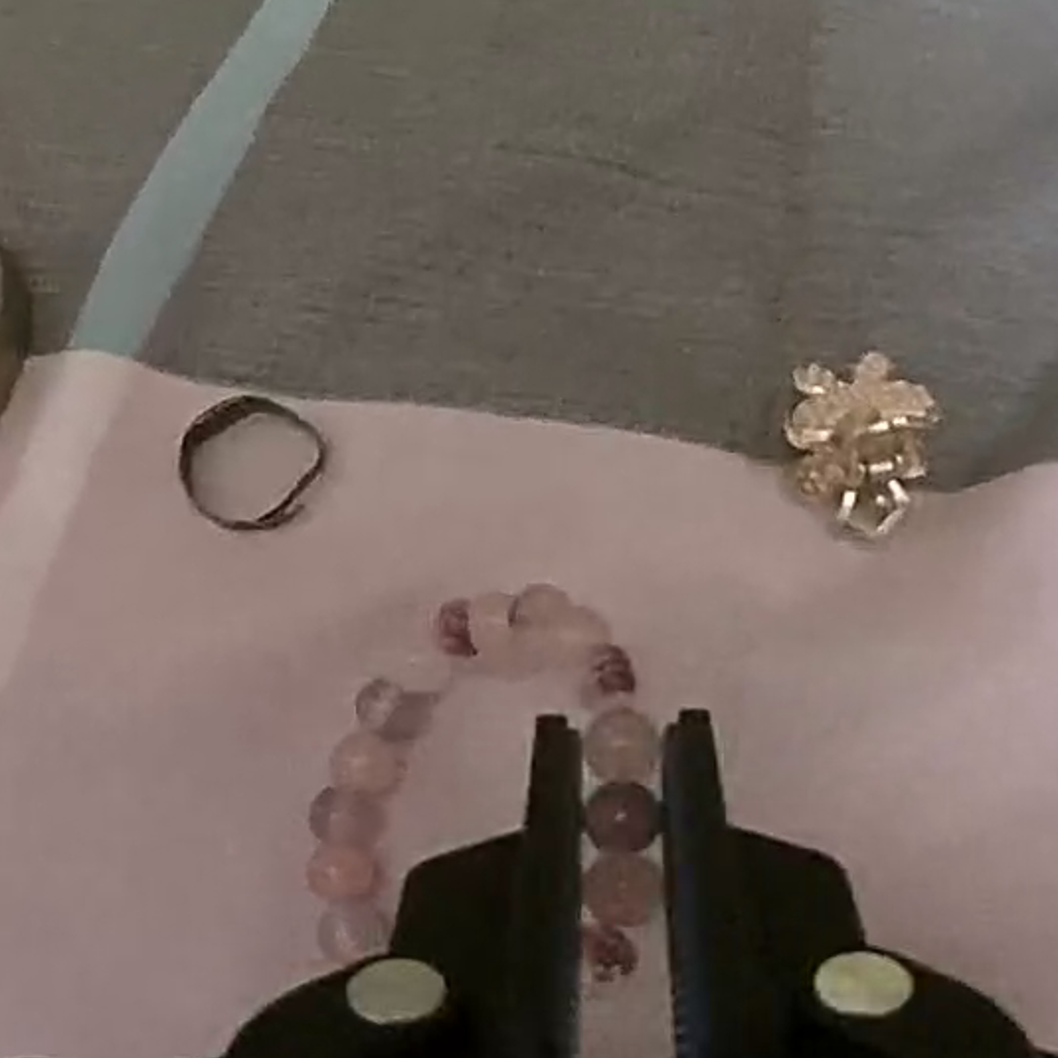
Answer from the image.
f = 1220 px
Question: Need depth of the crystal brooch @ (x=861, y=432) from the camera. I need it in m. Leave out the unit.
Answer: 0.165

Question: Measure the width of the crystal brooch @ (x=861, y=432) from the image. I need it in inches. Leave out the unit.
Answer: 0.8

